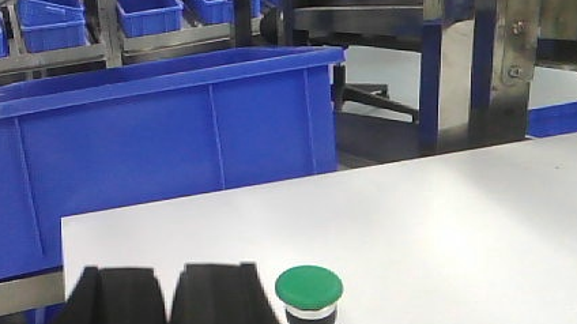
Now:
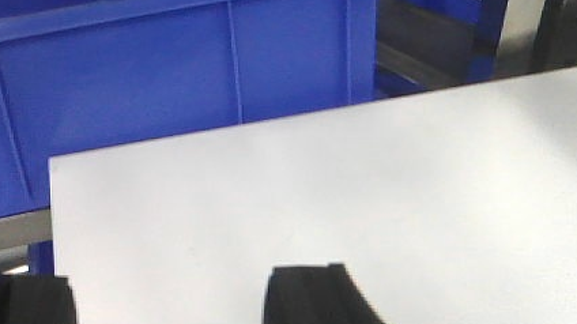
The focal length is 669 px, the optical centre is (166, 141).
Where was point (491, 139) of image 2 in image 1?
[433, 190]
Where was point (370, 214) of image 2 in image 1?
[332, 241]
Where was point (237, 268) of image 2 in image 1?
hidden
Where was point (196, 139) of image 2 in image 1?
[187, 201]
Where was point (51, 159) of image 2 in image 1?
[63, 219]
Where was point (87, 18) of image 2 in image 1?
[96, 97]
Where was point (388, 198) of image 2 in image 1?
[347, 230]
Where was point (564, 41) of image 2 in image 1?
[496, 130]
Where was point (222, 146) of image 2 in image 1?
[208, 204]
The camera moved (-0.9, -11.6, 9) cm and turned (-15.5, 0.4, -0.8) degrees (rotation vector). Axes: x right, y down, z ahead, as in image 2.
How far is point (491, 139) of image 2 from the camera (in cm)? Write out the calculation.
Match in image 1: (433, 190)
Lens distortion: small
With the camera's turn undone = (433, 190) rotated by (15.5, -0.4, 0.8) degrees = (432, 11)
Disparity in y = 11 - 139 = -128 px
Pixels from centre = 11 - 141 = -130 px
Depth = (focal length * move down - pixels from centre * move ahead) / disparity = (669 * (-11.6) - (-130) * 9) / (-128) = (-7760.4 - (-1170)) / (-128) = -6590.4 / (-128) = 51.5 cm
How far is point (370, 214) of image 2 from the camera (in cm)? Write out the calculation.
Match in image 1: (332, 241)
Lens distortion: small
With the camera's turn undone = (332, 241) rotated by (15.5, -0.4, 0.8) degrees = (326, 61)
Disparity in y = 61 - 214 = -153 px
Pixels from centre = 61 - 141 = -80 px
Depth = (focal length * move down - pixels from centre * move ahead) / disparity = (669 * (-11.6) - (-80) * 9) / (-153) = (-7760.4 - (-720)) / (-153) = -7040.4 / (-153) = 46.0 cm
